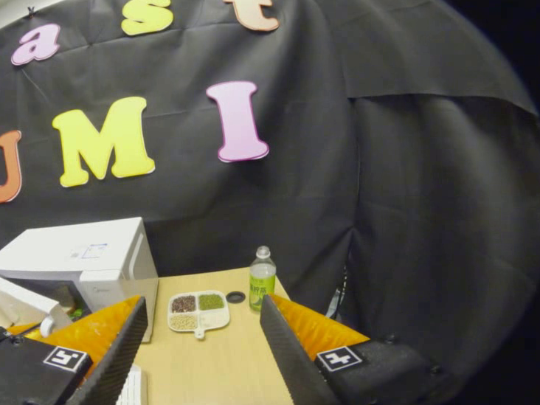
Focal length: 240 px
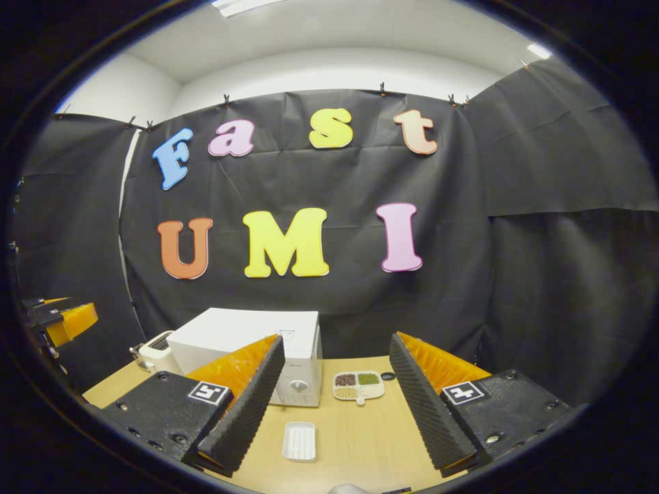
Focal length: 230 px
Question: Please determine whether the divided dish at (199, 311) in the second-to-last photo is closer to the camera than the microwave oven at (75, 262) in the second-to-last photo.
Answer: No

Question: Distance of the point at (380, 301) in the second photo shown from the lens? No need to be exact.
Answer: Looks like 34 inches.

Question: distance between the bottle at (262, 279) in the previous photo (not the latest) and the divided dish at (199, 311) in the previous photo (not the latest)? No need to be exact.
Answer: roughly 8 inches

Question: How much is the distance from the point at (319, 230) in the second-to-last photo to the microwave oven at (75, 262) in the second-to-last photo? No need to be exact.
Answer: approx 33 inches

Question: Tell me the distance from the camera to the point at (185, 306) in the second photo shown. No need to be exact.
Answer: Estimated at 35 inches.

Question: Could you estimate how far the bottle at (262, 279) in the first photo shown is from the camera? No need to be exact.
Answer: Depth: 19 inches.

